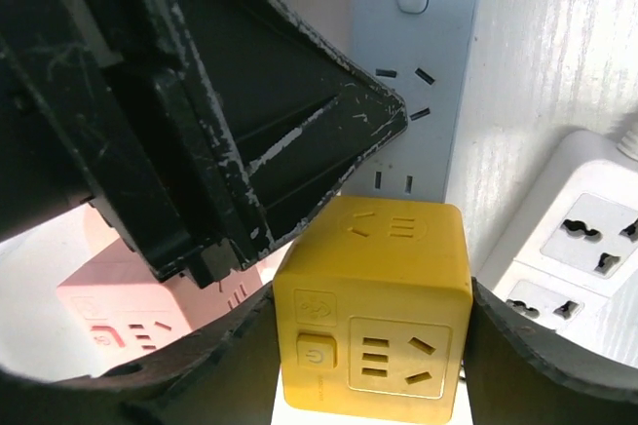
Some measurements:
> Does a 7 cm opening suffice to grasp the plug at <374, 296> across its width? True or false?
true
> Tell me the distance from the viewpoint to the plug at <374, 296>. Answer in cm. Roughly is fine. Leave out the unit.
12
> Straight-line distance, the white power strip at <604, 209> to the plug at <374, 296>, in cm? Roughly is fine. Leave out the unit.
11
